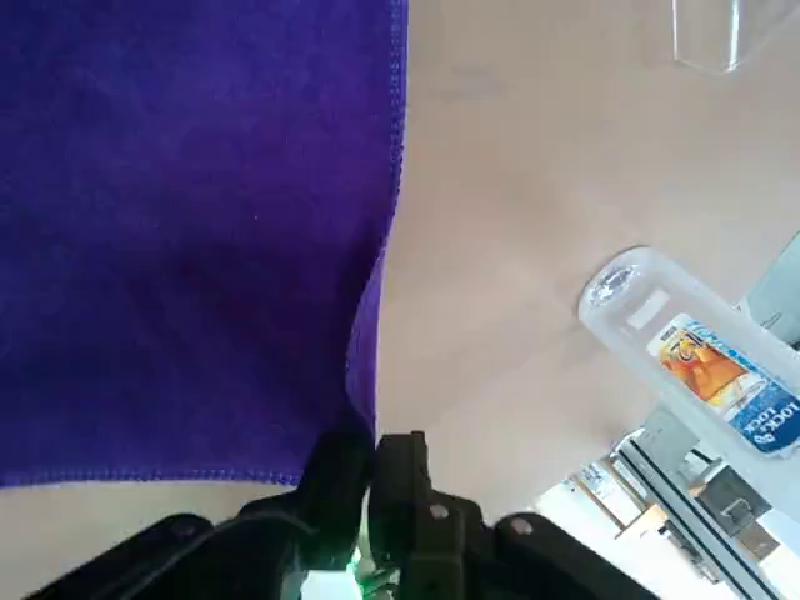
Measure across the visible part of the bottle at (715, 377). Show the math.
True size ≈ 8.4 cm
Edge pixels: (679, 417), (762, 329)
Size in the image = √((762 − 679)² + (417 − 329)²) = 121 px
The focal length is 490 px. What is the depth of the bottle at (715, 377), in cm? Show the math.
Distance = focal length × true size / size in the image = 490 × 8.4 / 121 = 34.0 cm
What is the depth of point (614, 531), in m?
3.01
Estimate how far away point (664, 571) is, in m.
2.62
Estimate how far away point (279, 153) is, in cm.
19.3
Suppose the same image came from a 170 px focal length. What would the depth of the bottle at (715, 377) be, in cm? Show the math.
Distance = focal length × true size / size in the image = 170 × 8.4 / 121 = 11.8 cm
